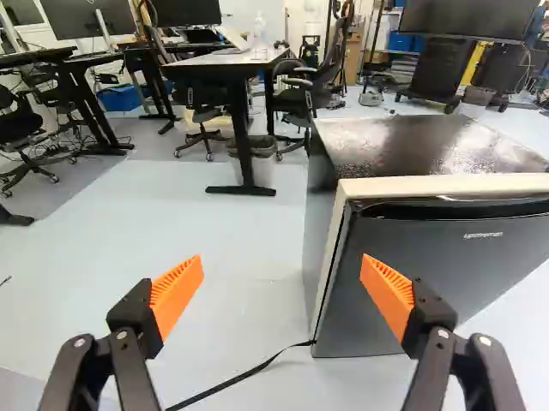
Question: So how far is the fridge at (412, 145) from pixel (71, 253) in metres?
Answer: 1.839 meters

Question: From this vantage point, how far off is the fridge at (412, 145) in metres?
Answer: 0.449 meters

Question: In this image, is pixel (162, 135) over 1.2 meters away from the camera? Return a boolean.
Answer: True

Question: between pixel (71, 253) and pixel (506, 374) which is further from camera
Answer: Pixel (71, 253)

Question: Can you tell how far pixel (470, 149) is from the camera in metres?
Answer: 0.433 meters

